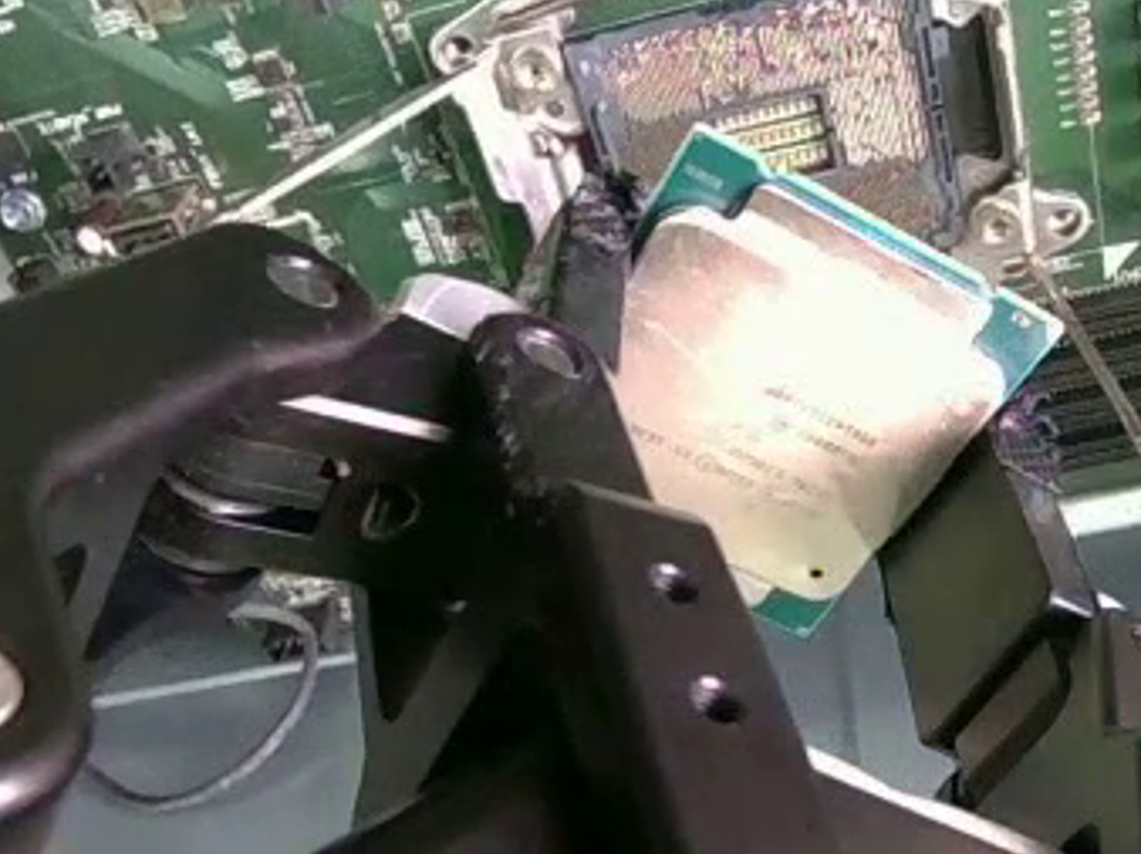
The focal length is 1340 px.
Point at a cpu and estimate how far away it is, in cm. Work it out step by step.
Position in the image: (821, 376)
Opposite edges: (635, 232), (933, 486)
Size in the image = √((933 − 635)² + (486 − 232)²) = 392 px
True size ≈ 4.4 cm
Distance from the camera = focal length × true size ÷ size in the image = 1340 × 4.4 ÷ 392 = 15.0 cm
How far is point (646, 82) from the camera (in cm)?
22.3
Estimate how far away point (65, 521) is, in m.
0.080
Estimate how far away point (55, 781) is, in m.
0.062
